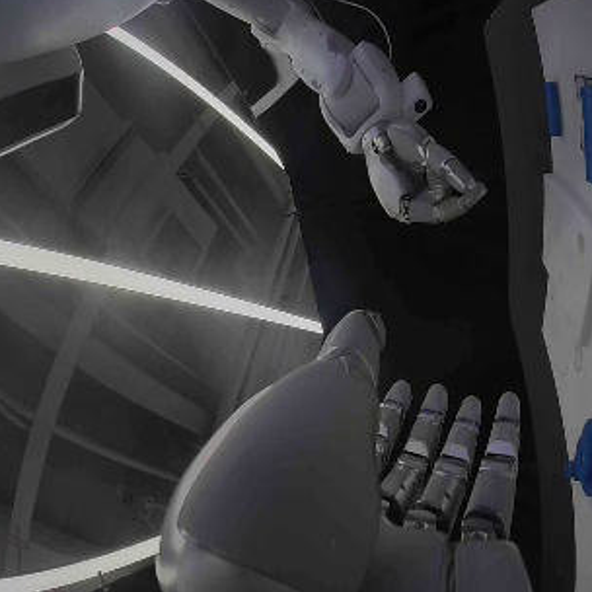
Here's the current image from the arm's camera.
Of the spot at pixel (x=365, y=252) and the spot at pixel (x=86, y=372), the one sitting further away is the spot at pixel (x=86, y=372).
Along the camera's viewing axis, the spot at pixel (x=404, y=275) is 5 feet out.
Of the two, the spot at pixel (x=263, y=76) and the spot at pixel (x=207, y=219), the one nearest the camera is the spot at pixel (x=263, y=76).
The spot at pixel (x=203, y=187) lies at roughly 11 feet from the camera.
